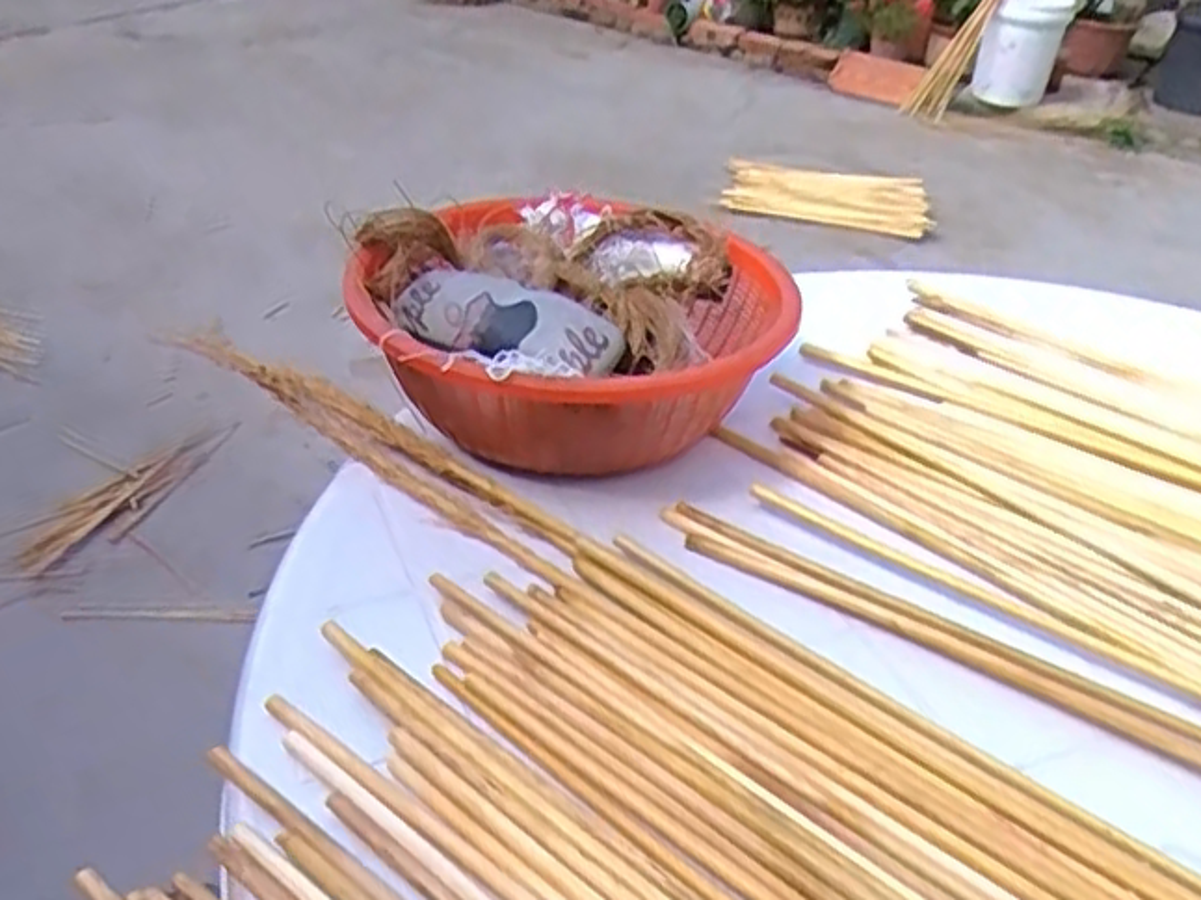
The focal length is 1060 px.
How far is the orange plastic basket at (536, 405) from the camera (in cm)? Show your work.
Opposite edges: (343, 268), (792, 340)
True span ~ 27.1 cm
Span in pixels = sqrt((792 - 343)**2 + (340 - 268)**2) = 455 px
Distance = focal length * true span / span in pixels = 1060 * 27.1 / 455 = 63.1 cm
